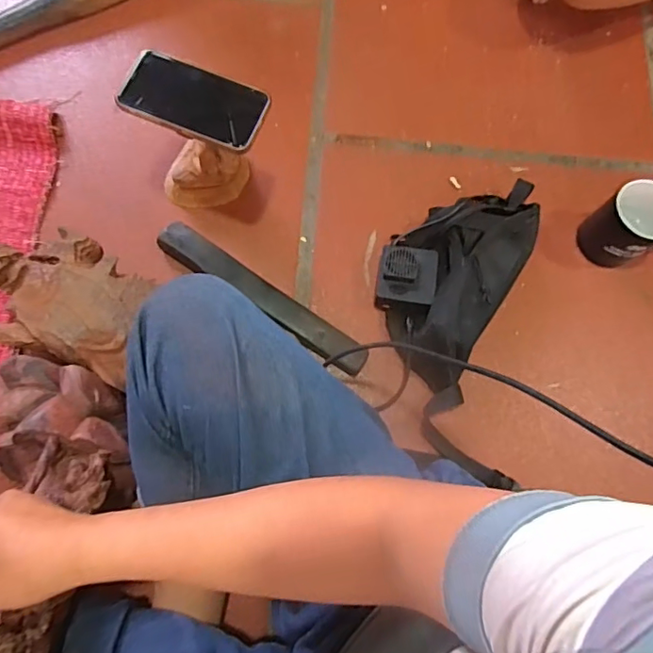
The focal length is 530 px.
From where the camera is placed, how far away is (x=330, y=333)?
0.647 m

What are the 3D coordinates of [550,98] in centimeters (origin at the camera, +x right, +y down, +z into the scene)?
(33.7, -34.3, 78.8)

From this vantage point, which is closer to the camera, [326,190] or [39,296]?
[39,296]

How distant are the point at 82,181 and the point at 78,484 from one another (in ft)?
1.377

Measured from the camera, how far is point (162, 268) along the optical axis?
673 mm

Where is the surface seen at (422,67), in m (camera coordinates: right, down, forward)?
(0.146, -0.393, 0.787)

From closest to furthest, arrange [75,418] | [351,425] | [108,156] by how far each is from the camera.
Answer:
[351,425] → [75,418] → [108,156]

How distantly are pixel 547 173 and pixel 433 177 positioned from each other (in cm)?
16.1

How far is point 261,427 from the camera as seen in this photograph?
1.398ft

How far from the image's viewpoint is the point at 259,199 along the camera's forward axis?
0.722 meters

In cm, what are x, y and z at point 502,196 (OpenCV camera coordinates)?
(24.4, -18.1, 73.1)

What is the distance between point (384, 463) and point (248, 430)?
0.410ft

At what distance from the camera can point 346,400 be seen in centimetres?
47.2

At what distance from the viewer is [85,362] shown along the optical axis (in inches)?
22.29

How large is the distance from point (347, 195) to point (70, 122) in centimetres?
40.5

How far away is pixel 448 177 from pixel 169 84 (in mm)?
393

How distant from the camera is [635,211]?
0.683 metres

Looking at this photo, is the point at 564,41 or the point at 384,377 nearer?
the point at 384,377

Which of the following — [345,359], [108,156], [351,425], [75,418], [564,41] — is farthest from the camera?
[564,41]

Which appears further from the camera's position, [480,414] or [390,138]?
[390,138]

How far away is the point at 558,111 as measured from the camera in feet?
2.580

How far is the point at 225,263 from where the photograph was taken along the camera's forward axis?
0.662 meters

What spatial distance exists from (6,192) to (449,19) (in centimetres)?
69.8
